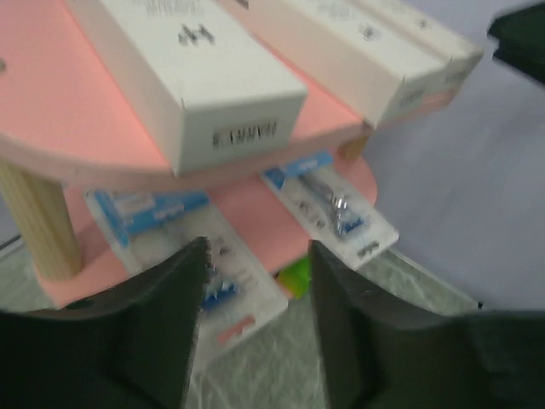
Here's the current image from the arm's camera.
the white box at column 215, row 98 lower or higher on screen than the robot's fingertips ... Higher.
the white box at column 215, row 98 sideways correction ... Left by 1.4 centimeters.
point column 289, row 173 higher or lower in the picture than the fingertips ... Higher.
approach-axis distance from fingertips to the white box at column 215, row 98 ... 1.9 centimeters.
